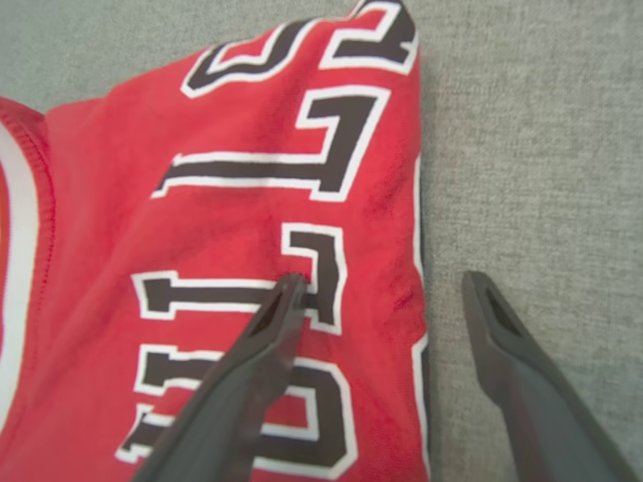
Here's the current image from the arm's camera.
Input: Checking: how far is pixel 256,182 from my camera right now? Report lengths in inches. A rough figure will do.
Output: around 4in
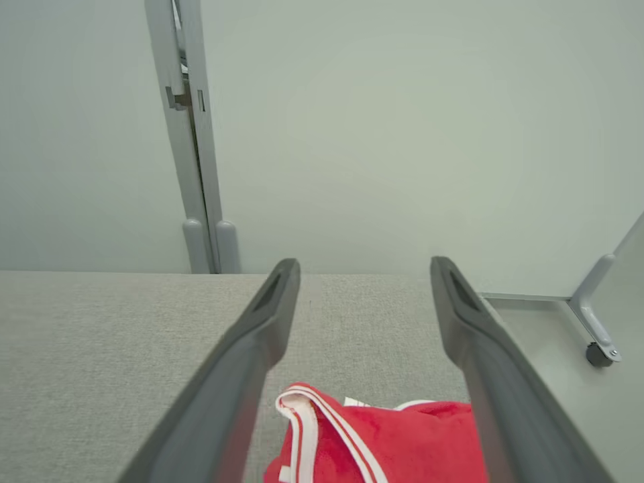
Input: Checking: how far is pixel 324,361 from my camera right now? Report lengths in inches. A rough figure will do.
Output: around 13in
